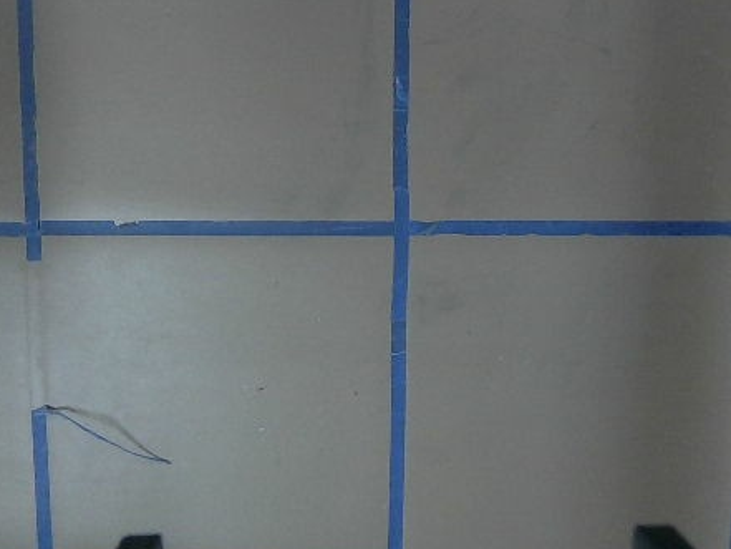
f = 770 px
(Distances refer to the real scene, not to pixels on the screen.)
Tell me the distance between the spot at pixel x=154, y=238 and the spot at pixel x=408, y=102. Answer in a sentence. A straight line from the spot at pixel x=154, y=238 to the spot at pixel x=408, y=102 would be 19.0 cm long.
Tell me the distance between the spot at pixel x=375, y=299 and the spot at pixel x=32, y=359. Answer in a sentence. A straight line from the spot at pixel x=375, y=299 to the spot at pixel x=32, y=359 would be 23.7 cm long.
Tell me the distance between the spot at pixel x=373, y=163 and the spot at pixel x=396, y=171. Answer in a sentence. A straight line from the spot at pixel x=373, y=163 to the spot at pixel x=396, y=171 would be 1.6 cm long.
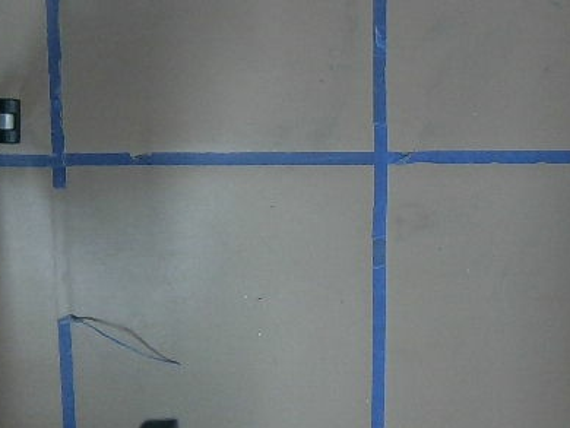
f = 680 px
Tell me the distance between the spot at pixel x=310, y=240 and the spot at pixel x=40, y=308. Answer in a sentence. A straight line from the spot at pixel x=310, y=240 to the spot at pixel x=40, y=308 would be 21.9 cm long.
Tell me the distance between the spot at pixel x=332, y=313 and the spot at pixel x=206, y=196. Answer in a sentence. A straight line from the spot at pixel x=332, y=313 to the spot at pixel x=206, y=196 would be 13.4 cm long.
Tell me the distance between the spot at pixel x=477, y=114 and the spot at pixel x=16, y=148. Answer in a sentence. A straight line from the spot at pixel x=477, y=114 to the spot at pixel x=16, y=148 would be 35.0 cm long.
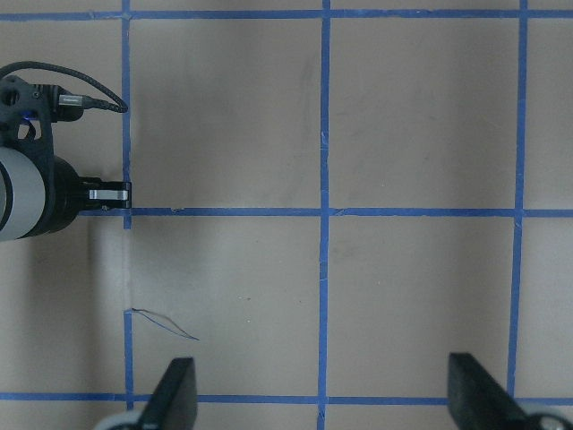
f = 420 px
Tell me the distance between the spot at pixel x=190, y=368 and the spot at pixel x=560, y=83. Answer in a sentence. A straight line from the spot at pixel x=190, y=368 to the spot at pixel x=560, y=83 would be 55.3 cm long.
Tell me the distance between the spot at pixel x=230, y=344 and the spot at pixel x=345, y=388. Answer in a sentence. A straight line from the spot at pixel x=230, y=344 to the spot at pixel x=345, y=388 would be 15.6 cm long.
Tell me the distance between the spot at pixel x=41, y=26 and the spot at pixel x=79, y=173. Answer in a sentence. A straight line from the spot at pixel x=41, y=26 to the spot at pixel x=79, y=173 would be 18.4 cm long.
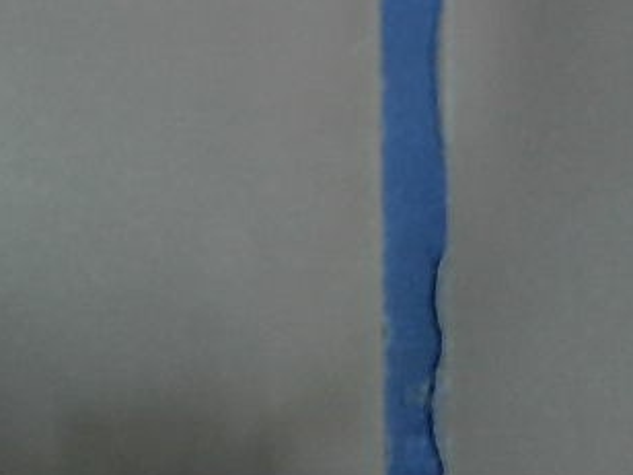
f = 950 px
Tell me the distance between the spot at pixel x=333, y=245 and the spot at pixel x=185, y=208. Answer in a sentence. A straight line from the spot at pixel x=333, y=245 to the spot at pixel x=185, y=208 would be 2.4 cm long.
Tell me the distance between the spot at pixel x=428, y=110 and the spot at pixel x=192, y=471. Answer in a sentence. A straight line from the spot at pixel x=428, y=110 to the spot at pixel x=192, y=471 would be 6.8 cm long.
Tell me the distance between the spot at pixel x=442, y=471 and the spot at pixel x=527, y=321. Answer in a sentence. A straight line from the spot at pixel x=442, y=471 to the spot at pixel x=527, y=321 would be 2.7 cm long.
